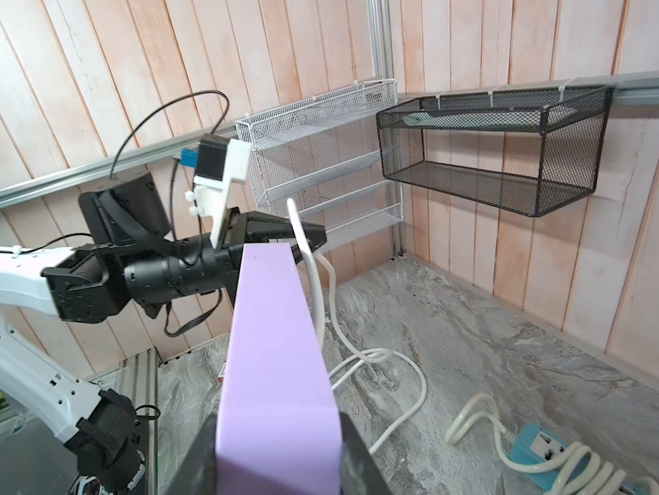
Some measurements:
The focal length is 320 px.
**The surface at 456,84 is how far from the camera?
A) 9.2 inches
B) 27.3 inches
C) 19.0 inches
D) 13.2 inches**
B) 27.3 inches

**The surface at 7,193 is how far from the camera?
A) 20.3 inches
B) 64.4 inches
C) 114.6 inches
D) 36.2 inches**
A) 20.3 inches

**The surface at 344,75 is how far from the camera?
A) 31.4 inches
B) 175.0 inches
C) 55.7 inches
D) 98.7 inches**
A) 31.4 inches

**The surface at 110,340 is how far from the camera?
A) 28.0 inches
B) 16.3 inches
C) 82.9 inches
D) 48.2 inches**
A) 28.0 inches

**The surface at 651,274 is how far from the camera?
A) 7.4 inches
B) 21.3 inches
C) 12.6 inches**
B) 21.3 inches

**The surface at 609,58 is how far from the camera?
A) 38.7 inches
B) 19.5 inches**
B) 19.5 inches

